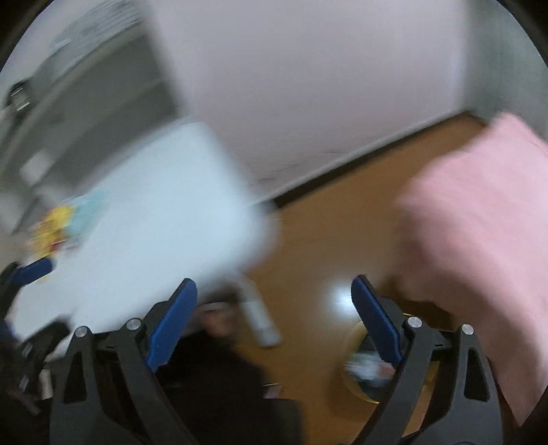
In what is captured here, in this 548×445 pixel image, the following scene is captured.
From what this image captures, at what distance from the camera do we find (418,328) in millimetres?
62

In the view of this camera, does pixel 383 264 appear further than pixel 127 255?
Yes

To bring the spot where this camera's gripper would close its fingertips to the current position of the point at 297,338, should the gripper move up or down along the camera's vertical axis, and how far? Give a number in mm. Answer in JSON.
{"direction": "down", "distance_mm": 367}

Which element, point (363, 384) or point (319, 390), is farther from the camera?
point (319, 390)

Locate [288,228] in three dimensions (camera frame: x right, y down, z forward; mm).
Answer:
(59, 16, 977)

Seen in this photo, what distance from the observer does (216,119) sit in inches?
24.72

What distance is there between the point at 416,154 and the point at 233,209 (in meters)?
1.422

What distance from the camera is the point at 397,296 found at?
2.206ft

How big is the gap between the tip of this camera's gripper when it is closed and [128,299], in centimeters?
14.6

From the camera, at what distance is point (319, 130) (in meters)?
0.857

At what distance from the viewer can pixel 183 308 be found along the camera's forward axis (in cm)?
9.1

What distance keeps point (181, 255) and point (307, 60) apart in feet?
2.596

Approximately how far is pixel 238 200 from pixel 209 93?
55.9 centimetres

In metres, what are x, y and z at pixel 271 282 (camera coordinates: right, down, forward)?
(-0.017, 0.230, 0.828)

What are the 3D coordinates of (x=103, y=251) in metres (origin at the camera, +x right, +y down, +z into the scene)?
(-0.223, 0.034, 0.205)

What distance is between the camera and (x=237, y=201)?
19.6 centimetres

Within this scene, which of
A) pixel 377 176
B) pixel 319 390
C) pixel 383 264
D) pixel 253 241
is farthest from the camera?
pixel 377 176

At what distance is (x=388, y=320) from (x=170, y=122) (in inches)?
22.45

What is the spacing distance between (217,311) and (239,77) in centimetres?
80.2

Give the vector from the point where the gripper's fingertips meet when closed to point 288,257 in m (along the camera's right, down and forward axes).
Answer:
(0.051, 0.101, 0.754)

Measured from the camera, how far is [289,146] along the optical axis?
0.847 m

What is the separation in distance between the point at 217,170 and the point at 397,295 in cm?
76.4

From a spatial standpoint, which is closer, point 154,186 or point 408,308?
point 154,186

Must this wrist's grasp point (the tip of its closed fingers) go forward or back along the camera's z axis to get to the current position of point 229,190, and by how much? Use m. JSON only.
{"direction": "forward", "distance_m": 0.079}

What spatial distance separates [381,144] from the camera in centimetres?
110.4

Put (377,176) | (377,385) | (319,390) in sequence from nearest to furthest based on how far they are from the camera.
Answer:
(377,385) → (319,390) → (377,176)

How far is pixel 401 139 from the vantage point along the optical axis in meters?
1.156
